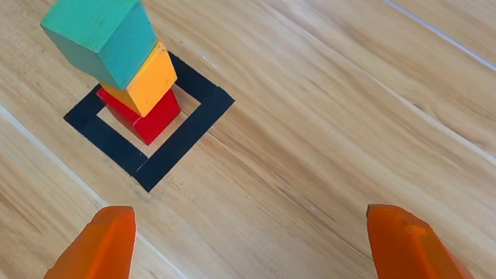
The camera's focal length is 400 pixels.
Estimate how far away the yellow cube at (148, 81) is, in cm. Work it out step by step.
Real size ~ 4.4 cm
Endpoints: (119, 101), (172, 65)
Size in pixels = sqrt((172 - 119)**2 + (101 - 65)**2) = 64 px
Depth = focal length * real size / size in pixels = 400 * 4.4 / 64 = 27.5 cm
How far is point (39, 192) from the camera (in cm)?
32.2
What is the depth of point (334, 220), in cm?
30.1
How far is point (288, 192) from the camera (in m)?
0.309
